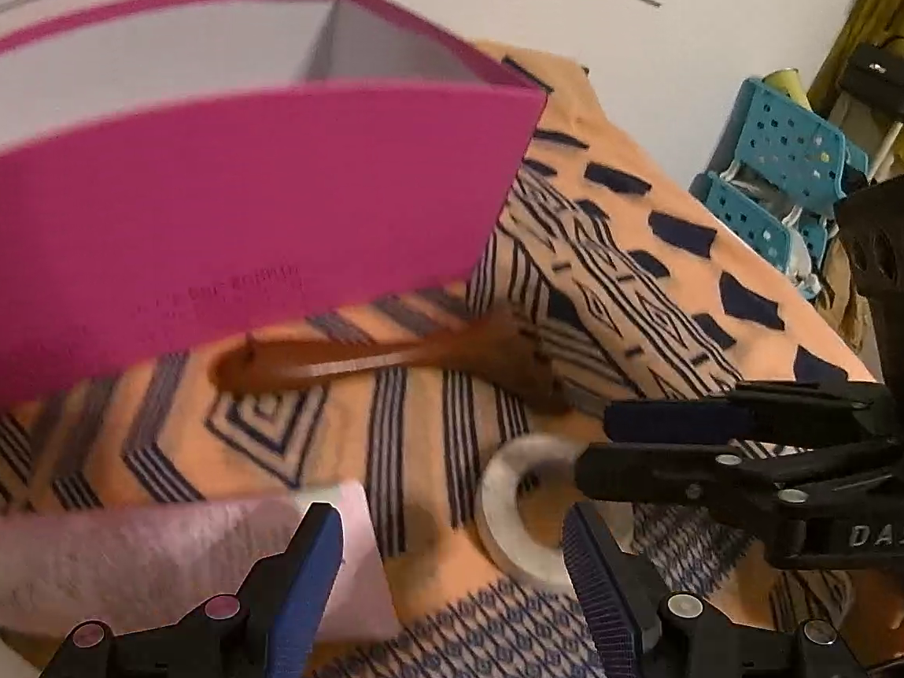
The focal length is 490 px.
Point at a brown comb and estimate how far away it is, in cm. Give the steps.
Location: (389, 353)
Edges: (243, 343), (552, 363)
Span in the image = √((552 − 243)² + (363 − 343)²) = 310 px
Physical span ≈ 12.5 cm
Depth = focal length × physical span ÷ span in the image = 490 × 12.5 ÷ 310 = 19.8 cm
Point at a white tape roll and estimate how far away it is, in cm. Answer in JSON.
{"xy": [514, 513], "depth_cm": 16.1}
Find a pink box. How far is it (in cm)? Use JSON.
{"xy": [175, 212], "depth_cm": 12.6}
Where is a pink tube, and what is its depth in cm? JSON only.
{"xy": [135, 549], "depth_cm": 10.6}
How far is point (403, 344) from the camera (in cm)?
19.3
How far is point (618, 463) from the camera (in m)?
0.147
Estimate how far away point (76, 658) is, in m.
0.053
